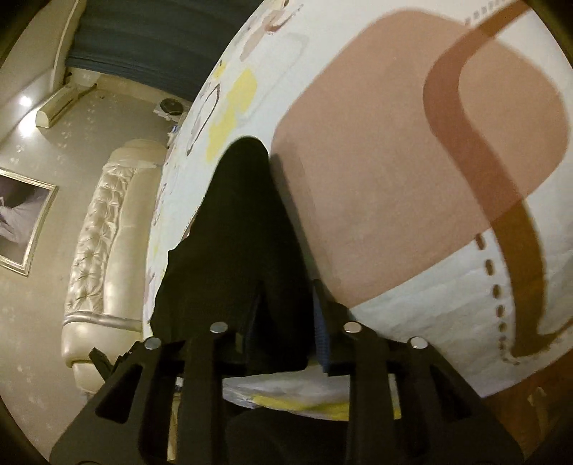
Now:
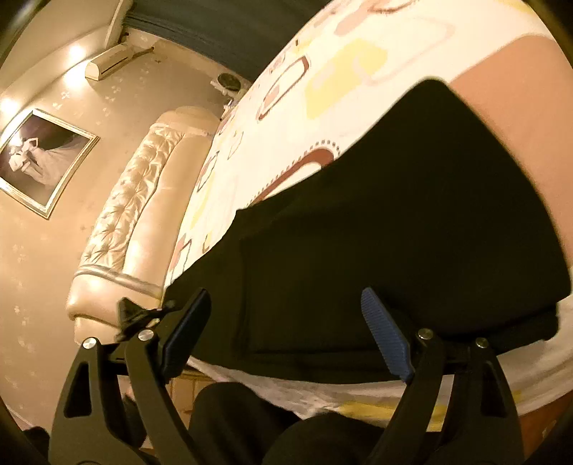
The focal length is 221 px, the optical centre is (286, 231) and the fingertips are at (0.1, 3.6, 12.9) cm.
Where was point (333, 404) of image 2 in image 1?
[248, 396]
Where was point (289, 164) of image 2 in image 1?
[198, 204]
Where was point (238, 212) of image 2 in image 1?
[169, 252]
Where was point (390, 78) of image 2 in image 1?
[250, 119]
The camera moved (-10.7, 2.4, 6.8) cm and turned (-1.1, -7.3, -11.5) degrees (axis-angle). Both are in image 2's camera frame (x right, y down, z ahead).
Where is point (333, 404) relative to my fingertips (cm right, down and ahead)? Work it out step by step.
In image 1: (248, 396)
Lens distortion: too large to triangulate
Depth by eye ≈ 16.2 cm
Right of the camera ≈ 4.5 cm
Down from the camera ≈ 16.8 cm
From the fingertips = (right, down, depth) − fingertips = (4.5, 16.8, 16.2) − (0.1, 3.6, 12.9) = (4.4, 13.2, 3.3) cm
If I closed now, would that point be between the fingertips? no
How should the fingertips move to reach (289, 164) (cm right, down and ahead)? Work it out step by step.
In image 1: (198, 204)
Lens distortion: too large to triangulate
Depth by eye ≈ 33.3 cm
Right of the camera ≈ 0.4 cm
Down from the camera ≈ -10.4 cm
From the fingertips = (right, down, depth) − fingertips = (0.4, -10.4, 33.3) − (0.1, 3.6, 12.9) = (0.3, -14.0, 20.4) cm
If I closed now, would that point be between the fingertips? no
